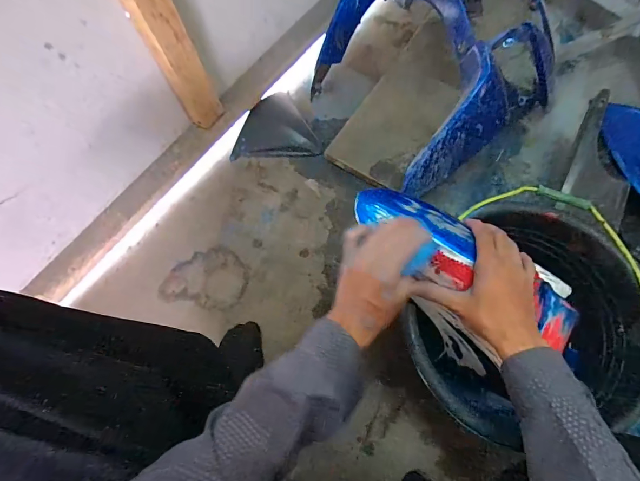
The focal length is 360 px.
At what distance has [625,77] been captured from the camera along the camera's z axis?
902mm

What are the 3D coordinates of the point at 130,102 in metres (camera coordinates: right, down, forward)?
(-0.342, -0.249, 0.689)

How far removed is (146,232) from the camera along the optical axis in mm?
818

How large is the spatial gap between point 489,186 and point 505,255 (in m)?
0.422

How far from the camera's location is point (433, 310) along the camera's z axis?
1.489 feet

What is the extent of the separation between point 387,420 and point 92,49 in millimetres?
787

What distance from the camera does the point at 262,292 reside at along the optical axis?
767 mm

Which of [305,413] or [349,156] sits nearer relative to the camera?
[305,413]

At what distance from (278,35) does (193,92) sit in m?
0.266

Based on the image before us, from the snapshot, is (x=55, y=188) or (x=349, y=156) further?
(x=349, y=156)

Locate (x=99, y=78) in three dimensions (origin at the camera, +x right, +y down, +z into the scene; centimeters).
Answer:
(-35.4, -25.8, 61.6)

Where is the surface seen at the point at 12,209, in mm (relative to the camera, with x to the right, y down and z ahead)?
(-481, -46, 597)

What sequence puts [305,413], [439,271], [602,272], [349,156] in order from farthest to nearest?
[349,156] → [602,272] → [439,271] → [305,413]

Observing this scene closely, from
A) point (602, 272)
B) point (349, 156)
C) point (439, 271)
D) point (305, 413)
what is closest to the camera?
point (305, 413)

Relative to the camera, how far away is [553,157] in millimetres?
804

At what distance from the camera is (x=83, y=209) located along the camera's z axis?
2.345ft

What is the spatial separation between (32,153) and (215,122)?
32.0cm

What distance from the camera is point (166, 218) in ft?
2.719

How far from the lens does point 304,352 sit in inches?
15.16

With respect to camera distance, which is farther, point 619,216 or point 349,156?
point 349,156

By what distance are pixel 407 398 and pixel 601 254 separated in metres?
0.405

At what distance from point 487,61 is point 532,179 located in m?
0.334

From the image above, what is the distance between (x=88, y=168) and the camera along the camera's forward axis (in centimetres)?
68.6
